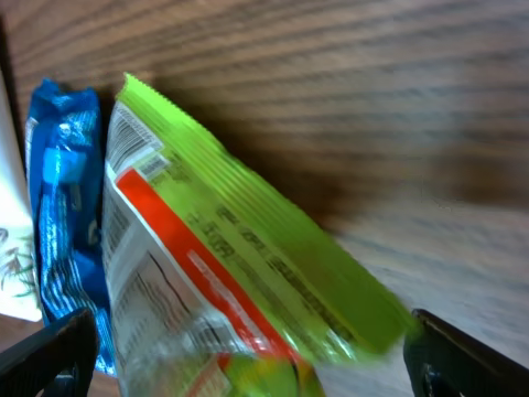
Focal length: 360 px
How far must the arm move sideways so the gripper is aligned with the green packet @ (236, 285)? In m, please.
I'd say 0.003 m left.
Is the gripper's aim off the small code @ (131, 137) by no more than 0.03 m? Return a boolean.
false
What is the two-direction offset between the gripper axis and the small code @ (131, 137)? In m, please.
The gripper should go 0.046 m left and 0.034 m up.
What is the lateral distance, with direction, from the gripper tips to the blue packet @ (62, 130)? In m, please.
0.094 m left.
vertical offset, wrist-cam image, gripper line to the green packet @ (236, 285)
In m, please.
Should be 0.009 m up.
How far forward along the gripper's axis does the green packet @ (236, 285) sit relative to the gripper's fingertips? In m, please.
Roughly 0.007 m ahead of the tips.
